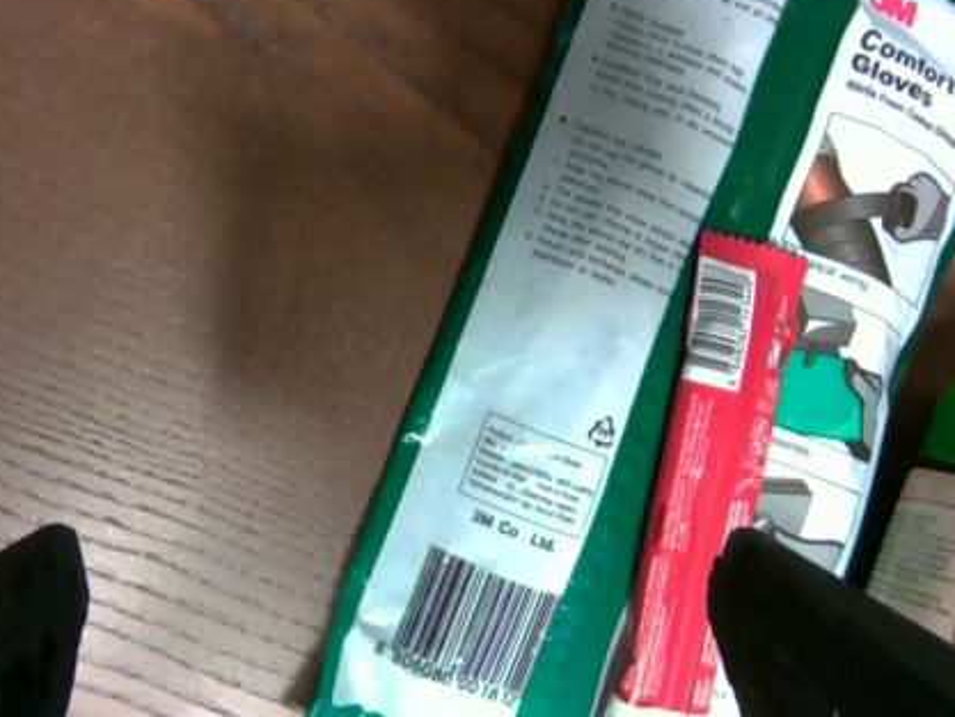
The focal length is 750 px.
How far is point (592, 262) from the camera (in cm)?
19.3
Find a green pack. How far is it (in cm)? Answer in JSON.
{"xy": [795, 40], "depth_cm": 20.0}
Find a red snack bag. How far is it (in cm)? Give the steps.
Position in the image: (750, 273)
Edge pixels: (660, 472), (759, 492)
Size in the image = sqrt((759 - 660)**2 + (492 - 472)**2) = 101 px
Physical size ~ 2.8 cm
Depth = focal length * physical size / size in the image = 750 * 2.8 / 101 = 20.8 cm
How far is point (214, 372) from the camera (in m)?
0.195
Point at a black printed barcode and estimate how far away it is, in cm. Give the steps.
Position in the image: (475, 621)
Edge pixels: (411, 598), (536, 649)
Size in the image = sqrt((536 - 411)**2 + (649 - 598)**2) = 135 px
Physical size ~ 3.5 cm
Depth = focal length * physical size / size in the image = 750 * 3.5 / 135 = 19.4 cm
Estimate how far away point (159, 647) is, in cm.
19.5
